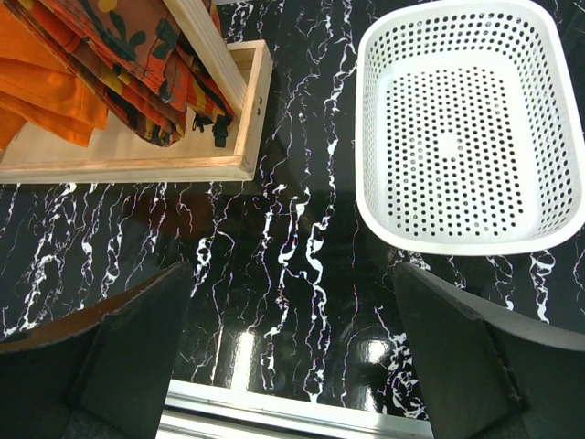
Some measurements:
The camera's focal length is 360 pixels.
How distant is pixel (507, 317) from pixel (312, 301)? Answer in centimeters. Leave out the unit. 40.0
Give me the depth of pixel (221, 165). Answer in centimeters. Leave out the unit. 52.2
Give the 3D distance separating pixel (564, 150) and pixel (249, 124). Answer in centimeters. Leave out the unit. 40.2
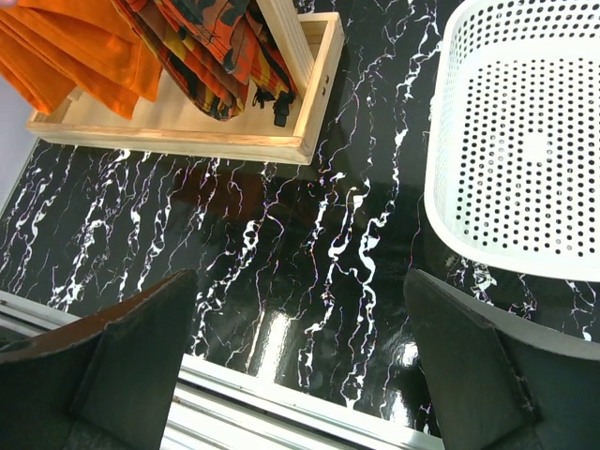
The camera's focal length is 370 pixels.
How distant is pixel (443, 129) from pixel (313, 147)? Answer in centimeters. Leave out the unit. 18.1
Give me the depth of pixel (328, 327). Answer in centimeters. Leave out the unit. 45.6
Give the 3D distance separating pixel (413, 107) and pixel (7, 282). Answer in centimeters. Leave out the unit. 74.0
